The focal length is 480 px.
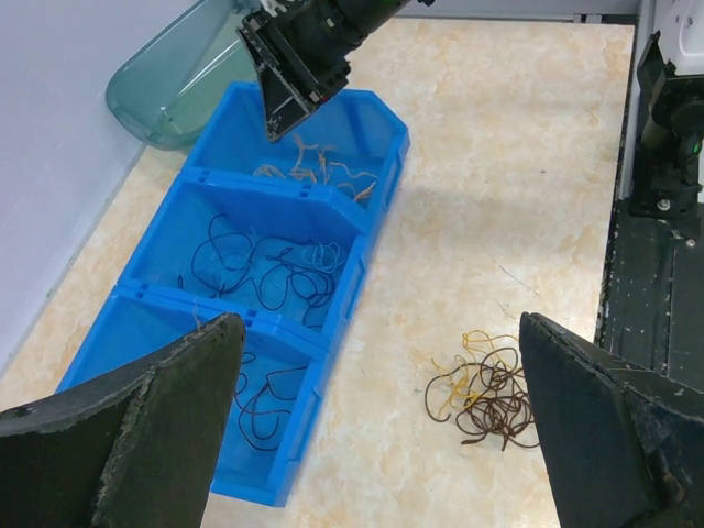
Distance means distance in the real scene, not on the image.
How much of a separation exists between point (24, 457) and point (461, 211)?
1.865 feet

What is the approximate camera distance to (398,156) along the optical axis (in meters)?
0.601

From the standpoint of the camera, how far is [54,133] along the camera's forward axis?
692 mm

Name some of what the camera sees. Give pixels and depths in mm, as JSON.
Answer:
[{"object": "bin", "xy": [281, 182], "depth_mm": 538}]

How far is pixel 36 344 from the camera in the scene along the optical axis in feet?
2.171

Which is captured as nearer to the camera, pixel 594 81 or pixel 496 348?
pixel 496 348

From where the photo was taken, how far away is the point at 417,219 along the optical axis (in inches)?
23.78

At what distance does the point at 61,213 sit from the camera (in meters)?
0.725

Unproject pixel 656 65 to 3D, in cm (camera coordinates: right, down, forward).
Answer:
(30.5, -19.9, 45.4)

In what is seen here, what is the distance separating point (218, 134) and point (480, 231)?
354mm

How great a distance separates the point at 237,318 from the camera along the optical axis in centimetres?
14.6

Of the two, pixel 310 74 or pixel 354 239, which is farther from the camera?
pixel 354 239

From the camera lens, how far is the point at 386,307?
55.9cm

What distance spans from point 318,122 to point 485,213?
0.252 m

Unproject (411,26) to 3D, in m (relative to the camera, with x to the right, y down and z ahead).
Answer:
(0.100, -0.391, 0.776)

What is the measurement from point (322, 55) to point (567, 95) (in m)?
0.384

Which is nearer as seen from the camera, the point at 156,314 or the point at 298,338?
the point at 298,338

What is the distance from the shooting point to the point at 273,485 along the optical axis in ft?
1.458
